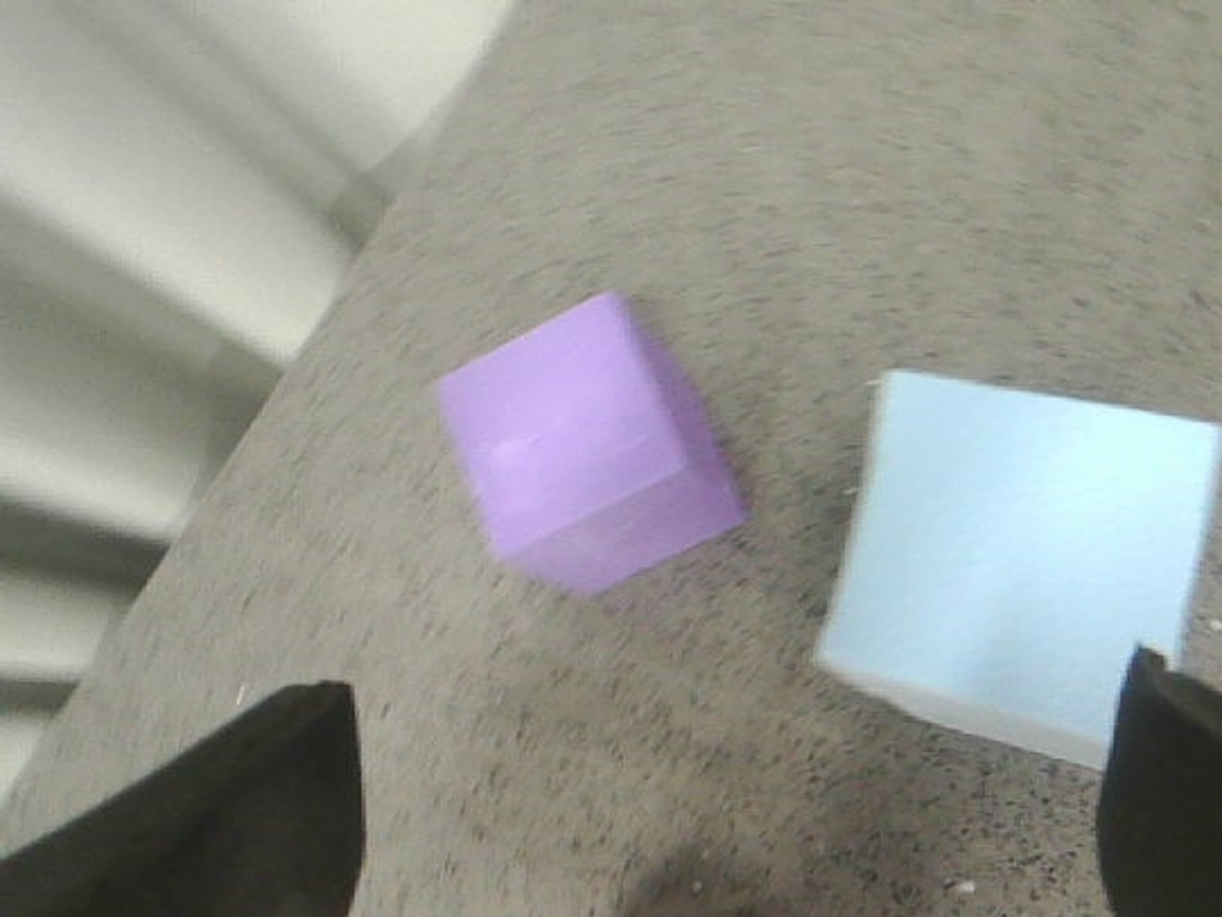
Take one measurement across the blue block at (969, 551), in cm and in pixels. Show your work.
Physical size ≈ 5.8 cm
Opposite edges: (852, 523), (1186, 603)
Size in pixels = √((1186 - 852)² + (603 - 523)²) = 343 px
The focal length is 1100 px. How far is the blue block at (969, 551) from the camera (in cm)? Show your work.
Distance = focal length × physical size / size in pixels = 1100 × 5.8 / 343 = 18.6 cm
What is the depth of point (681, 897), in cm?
31.5
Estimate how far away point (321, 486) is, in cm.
38.9
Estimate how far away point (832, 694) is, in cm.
31.9
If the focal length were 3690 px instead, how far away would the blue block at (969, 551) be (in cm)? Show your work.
Distance = focal length × physical size / size in pixels = 3690 × 5.8 / 343 = 62.4 cm
